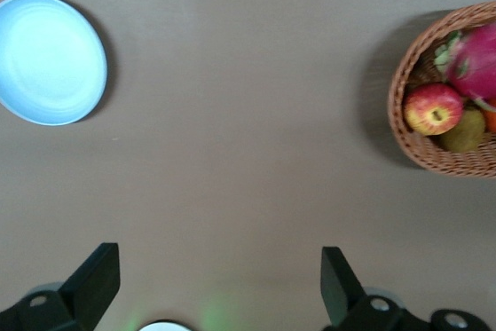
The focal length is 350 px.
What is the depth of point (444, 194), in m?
0.581
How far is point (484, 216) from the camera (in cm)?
58.9
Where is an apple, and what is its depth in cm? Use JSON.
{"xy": [433, 108], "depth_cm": 46.3}
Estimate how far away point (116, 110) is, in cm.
56.8
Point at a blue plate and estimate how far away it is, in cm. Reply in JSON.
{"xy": [43, 59], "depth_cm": 54.3}
